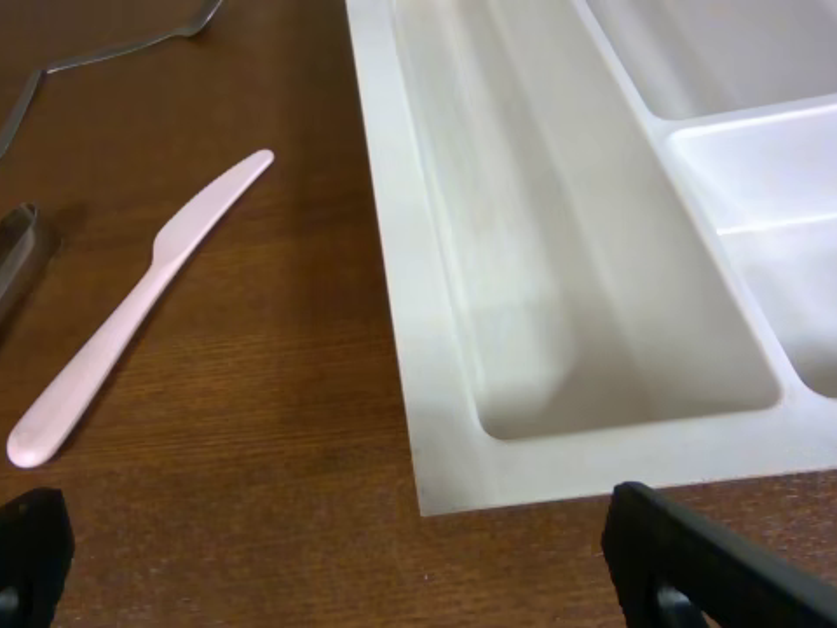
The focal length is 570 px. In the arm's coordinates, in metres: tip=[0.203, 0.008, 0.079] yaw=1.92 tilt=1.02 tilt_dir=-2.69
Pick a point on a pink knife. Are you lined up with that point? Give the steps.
Pink knife: pixel (44, 428)
Where the gripper would land if lowered vertically: (386, 585)
Error right in the image: about -0.129 m
Error up in the image: about 0.054 m
Image right, in the arm's axes = (cos(yaw), sin(yaw)) = (cos(1.92), sin(1.92)) = (-0.342, 0.940)
Image up, in the arm's axes = (-sin(yaw), cos(yaw)) = (-0.940, -0.342)
Move = error right * image right + error up * image up = -0.129 * (-0.342, 0.940) + 0.054 * (-0.940, -0.342) = (-0.007, -0.140) m
New position = tip + move = (0.203, 0.008) + (-0.007, -0.140) = (0.196, -0.132) m
Length of the move = sqrt((-0.007)^2 + (-0.140)^2) = 0.140 m
Lined up (within 0.02 m)? 0.140 >= 0.02, so no
